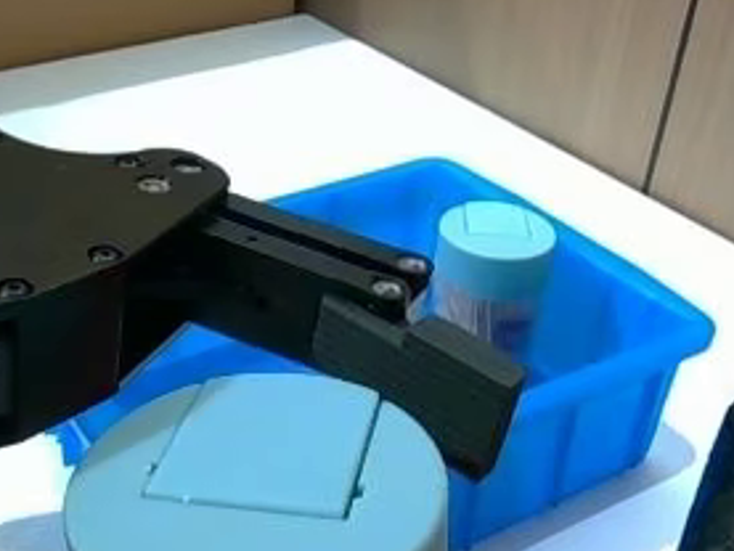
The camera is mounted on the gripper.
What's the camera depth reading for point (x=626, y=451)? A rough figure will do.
Approximately 18 in.
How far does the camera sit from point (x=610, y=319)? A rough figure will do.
Approximately 18 in.
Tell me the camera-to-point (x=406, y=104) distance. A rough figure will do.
Approximately 30 in.
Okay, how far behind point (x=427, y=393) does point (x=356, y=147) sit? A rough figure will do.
Approximately 22 in.
